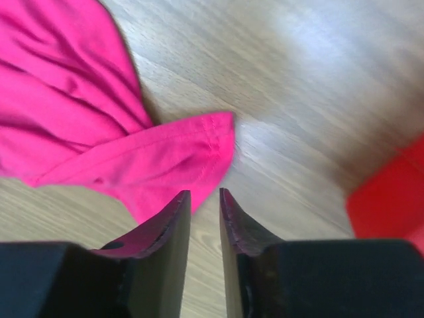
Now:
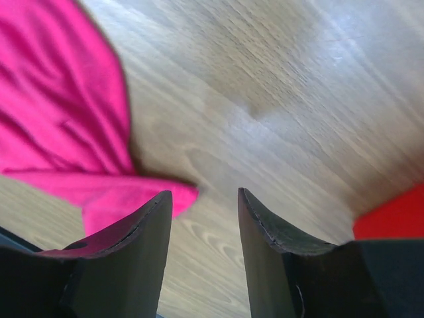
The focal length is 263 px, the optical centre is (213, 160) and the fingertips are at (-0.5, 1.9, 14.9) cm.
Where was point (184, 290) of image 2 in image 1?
[188, 299]
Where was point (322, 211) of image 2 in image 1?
[311, 192]
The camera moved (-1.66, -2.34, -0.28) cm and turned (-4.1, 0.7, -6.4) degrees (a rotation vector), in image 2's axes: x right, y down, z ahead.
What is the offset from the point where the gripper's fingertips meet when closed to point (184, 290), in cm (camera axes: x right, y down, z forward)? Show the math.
Same point in image 1: (188, 299)
Lens distortion: small
With the camera's turn undone = (188, 299) rotated by (4.1, -0.7, 6.4) degrees = (172, 272)
Shift in y = 272 - 290 = -18 px
Pixels from centre = 272 - 160 = 112 px
Depth = (focal length * move down - pixels from centre * move ahead) / shift = (263 * (-2.34) - 112 * (-0.28)) / (-18) = (-615.42 - (-31.36)) / (-18) = -584.06 / (-18) = 32.4 cm
Right of the camera = (x - centre x) * depth / focal length = (184 - 213) * 32.4 / 263 = -3.6 cm
Down from the camera = (y - centre y) * depth / focal length = (290 - 160) * 32.4 / 263 = 16.0 cm
From the fingertips = (right, down, depth) - fingertips = (-3.6, 16.0, 32.4) - (-0.5, 1.9, 14.9) = (-3.1, 14.1, 17.5) cm
Between the fingers? no
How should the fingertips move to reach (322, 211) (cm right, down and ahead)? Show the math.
Same point in image 1: (311, 192)
Lens distortion: small
With the camera's turn undone = (311, 192) rotated by (4.1, -0.7, 6.4) degrees = (304, 183)
Shift in y = 183 - 211 = -28 px
Pixels from centre = 183 - 160 = 23 px
Depth = (focal length * move down - pixels from centre * move ahead) / shift = (263 * (-2.34) - 23 * (-0.28)) / (-28) = (-615.42 - (-6.44)) / (-28) = -608.98 / (-28) = 21.7 cm
Right of the camera: about 9.2 cm
Down from the camera: about 4.2 cm
From the fingertips = (right, down, depth) - fingertips = (9.2, 4.2, 21.7) - (-0.5, 1.9, 14.9) = (9.7, 2.3, 6.8) cm
Between the fingers? no
